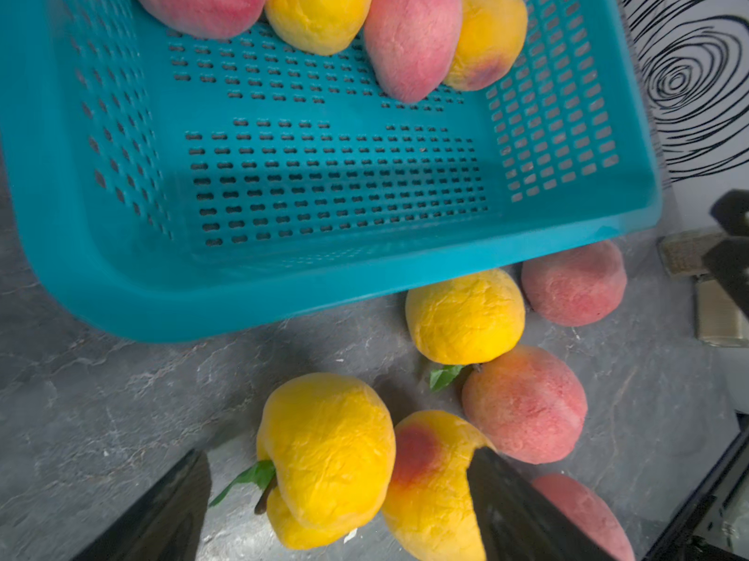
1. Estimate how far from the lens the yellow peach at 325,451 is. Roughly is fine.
133 millimeters.
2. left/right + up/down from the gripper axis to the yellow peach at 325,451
Left by 6 millimeters; down by 32 millimeters.
